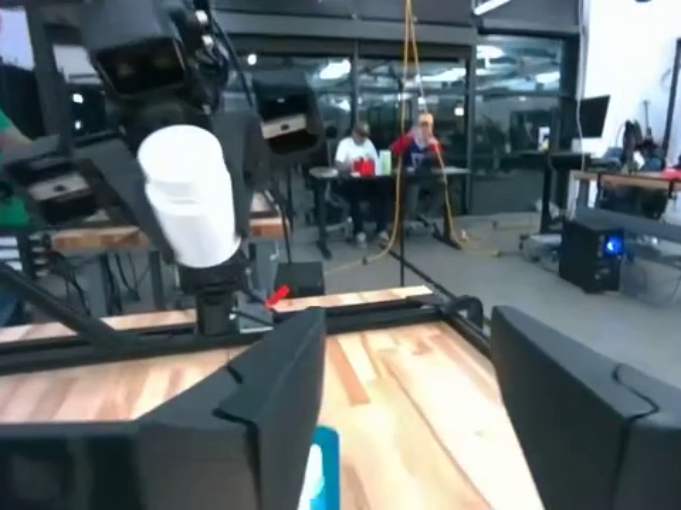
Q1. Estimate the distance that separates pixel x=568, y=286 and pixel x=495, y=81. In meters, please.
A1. 2.480 meters

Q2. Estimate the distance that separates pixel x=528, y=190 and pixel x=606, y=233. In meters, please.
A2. 2.122 meters

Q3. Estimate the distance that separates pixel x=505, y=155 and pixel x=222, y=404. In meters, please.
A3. 5.380 meters

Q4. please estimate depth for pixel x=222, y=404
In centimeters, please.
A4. 6.4 centimeters

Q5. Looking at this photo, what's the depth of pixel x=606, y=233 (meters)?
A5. 3.186 meters

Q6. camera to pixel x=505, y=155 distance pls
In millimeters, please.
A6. 4982 millimeters

